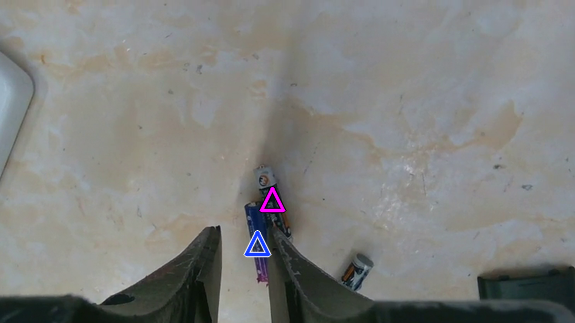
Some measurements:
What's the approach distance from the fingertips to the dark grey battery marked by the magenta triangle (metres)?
I'd say 0.023m.

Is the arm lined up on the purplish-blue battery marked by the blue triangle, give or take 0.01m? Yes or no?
no

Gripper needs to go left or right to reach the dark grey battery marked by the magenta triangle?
From what I can see, right.

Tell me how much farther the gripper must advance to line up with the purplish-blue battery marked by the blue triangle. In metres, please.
0.009m more.

